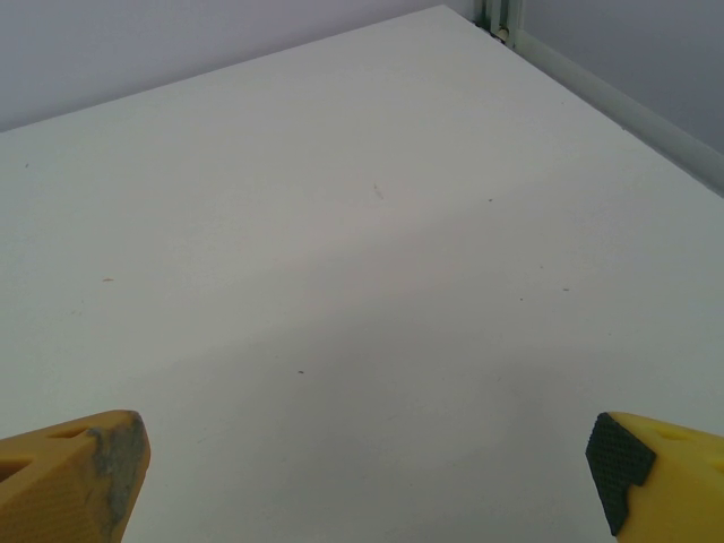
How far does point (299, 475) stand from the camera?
0.527 feet

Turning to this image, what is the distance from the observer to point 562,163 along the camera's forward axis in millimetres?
254

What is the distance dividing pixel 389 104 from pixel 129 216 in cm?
19.3

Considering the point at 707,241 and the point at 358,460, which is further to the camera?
the point at 707,241

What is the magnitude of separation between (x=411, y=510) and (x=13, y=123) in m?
0.458

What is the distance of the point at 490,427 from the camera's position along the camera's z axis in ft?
0.534

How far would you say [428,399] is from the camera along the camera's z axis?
0.173 meters

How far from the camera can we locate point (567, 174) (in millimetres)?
247

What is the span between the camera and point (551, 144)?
0.267 m

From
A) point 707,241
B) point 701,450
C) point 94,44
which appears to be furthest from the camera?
point 94,44

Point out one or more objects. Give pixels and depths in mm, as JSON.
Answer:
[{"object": "grey frame rail", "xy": [611, 96], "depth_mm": 336}]

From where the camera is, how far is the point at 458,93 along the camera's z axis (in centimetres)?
31.8

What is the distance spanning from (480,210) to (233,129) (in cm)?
19.8

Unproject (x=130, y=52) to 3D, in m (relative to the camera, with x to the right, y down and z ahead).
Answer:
(-0.205, -0.191, 0.383)

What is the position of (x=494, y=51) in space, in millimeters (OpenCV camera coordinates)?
(106, -178, 356)

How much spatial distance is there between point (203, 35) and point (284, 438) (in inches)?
14.69

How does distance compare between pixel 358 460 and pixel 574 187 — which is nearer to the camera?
pixel 358 460

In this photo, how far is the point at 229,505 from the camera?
157 millimetres
